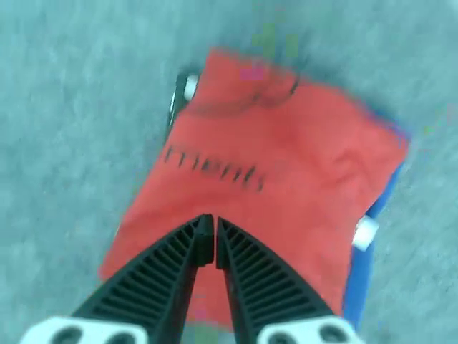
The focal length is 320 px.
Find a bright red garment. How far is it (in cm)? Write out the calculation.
Pixel: (293, 168)
Edges: (158, 158), (351, 239)
Span in the image = sqrt((351 - 158)^2 + (239 - 158)^2) = 209 px
Actual span: about 13.3 cm
Depth = focal length * actual span / span in the image = 320 * 13.3 / 209 = 20.4 cm
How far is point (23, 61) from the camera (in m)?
0.229
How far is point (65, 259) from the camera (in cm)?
23.1
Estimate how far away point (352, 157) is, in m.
0.209
